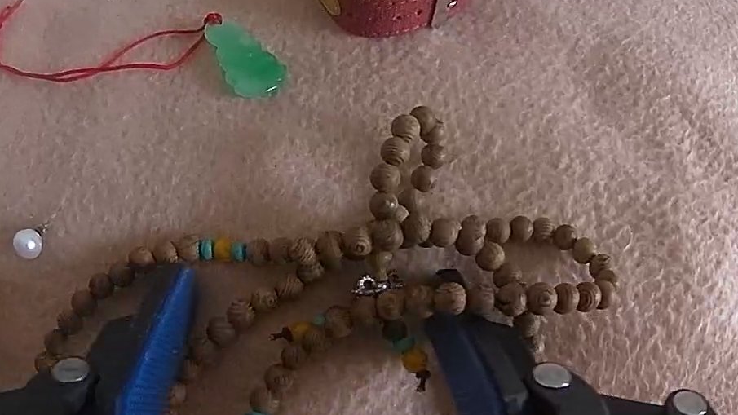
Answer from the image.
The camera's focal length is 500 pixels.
Determine whether the green pendant at <252, 72> is wider than 3 cm. Write 1 for yes and 0 for no. Answer: 0
Depth of the green pendant at <252, 72> from the viewer, in cm? Round it. Answer: 14 cm
